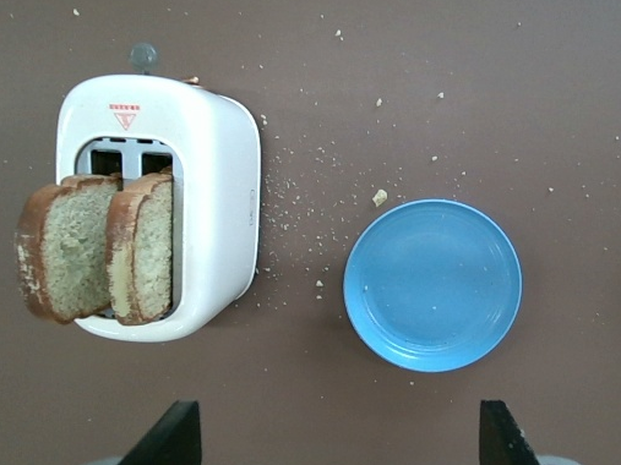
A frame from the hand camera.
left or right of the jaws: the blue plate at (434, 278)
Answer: right
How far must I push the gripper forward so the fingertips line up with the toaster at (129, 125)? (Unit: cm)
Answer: 21.6
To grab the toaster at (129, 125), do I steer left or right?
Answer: left
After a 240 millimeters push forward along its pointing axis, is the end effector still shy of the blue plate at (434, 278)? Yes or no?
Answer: yes
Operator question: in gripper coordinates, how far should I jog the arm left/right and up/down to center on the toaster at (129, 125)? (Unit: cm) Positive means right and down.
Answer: [-17.9, -12.7]
